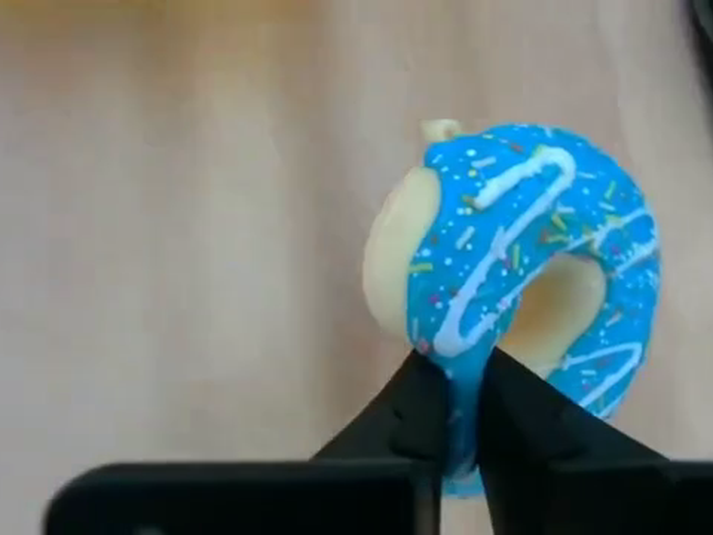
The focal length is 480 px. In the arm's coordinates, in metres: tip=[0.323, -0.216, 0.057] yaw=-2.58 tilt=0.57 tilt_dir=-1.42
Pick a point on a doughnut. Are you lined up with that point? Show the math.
Doughnut: pixel (514, 262)
Spot straight below the gripper: (392, 356)
Offset right in the image ~ 0.004 m
Offset up in the image ~ 0.018 m
Image right, in the arm's axes = (cos(yaw), sin(yaw)) = (cos(-2.58), sin(-2.58)) = (-0.846, -0.533)
Image up, in the arm's axes = (-sin(yaw), cos(yaw)) = (0.533, -0.846)
Move = offset right * image right + offset up * image up = 0.004 * (-0.846, -0.533) + 0.018 * (0.533, -0.846) = (0.006, -0.017) m
Target = tip + move = (0.323, -0.216) + (0.006, -0.017) = (0.329, -0.233) m
Distance to move = sqrt(0.006**2 + (-0.017)**2) = 0.018 m
Lined up (within 0.02 m)? 0.018 < 0.02, so yes
